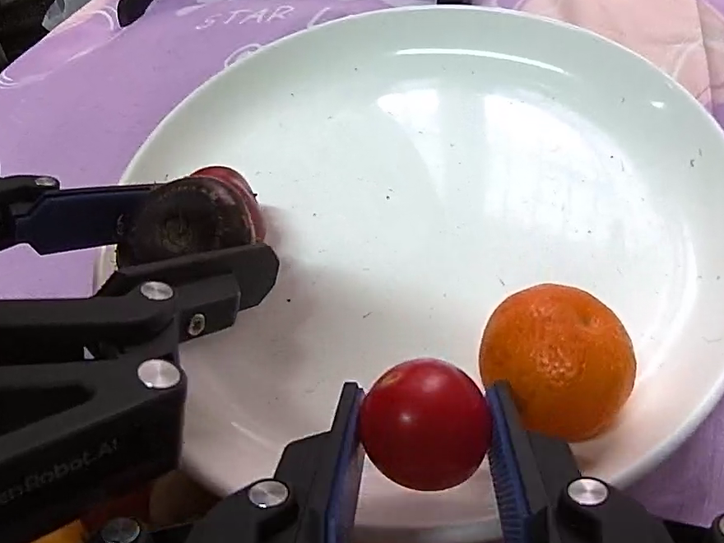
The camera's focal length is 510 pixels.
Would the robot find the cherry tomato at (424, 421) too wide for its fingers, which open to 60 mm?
No

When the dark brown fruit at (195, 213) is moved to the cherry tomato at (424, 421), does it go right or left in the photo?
right

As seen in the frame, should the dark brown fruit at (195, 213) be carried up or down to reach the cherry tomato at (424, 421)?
down

